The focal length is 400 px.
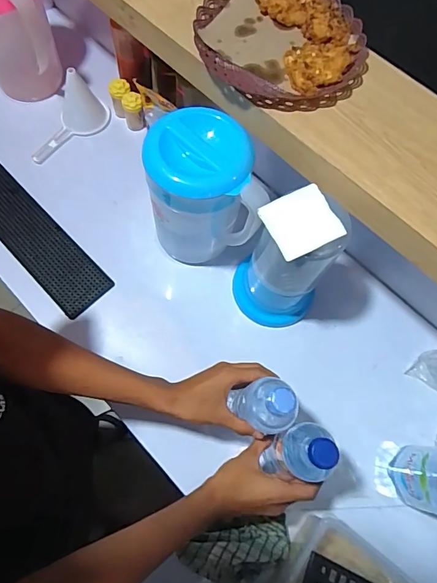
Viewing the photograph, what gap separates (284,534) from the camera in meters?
0.602

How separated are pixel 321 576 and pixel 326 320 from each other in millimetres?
375

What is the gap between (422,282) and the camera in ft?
2.380

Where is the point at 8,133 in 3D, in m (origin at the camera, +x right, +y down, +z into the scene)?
(-0.446, -0.336, 0.819)

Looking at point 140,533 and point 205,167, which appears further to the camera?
point 205,167

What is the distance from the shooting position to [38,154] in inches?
31.31

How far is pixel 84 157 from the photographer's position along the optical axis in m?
0.814

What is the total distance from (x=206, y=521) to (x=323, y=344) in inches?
14.05

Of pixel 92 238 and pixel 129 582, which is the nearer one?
pixel 129 582

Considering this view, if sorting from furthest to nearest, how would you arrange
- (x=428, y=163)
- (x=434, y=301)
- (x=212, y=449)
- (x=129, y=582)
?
(x=434, y=301), (x=212, y=449), (x=428, y=163), (x=129, y=582)

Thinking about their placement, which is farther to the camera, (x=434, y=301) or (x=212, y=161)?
(x=434, y=301)

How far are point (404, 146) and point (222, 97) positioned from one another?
250mm

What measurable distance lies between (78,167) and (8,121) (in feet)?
0.666

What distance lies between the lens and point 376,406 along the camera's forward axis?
0.702 m

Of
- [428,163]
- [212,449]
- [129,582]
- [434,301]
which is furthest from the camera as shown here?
[434,301]

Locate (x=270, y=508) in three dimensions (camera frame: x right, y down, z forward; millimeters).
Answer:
(62, 261, 513)

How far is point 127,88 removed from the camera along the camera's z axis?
78.6cm

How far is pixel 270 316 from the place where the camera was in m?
0.719

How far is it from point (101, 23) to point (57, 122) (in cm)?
29.6

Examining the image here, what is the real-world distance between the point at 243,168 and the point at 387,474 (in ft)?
1.708

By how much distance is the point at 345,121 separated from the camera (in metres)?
0.517

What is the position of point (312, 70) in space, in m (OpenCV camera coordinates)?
(0.124, -0.294, 0.521)

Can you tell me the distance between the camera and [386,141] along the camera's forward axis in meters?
0.509
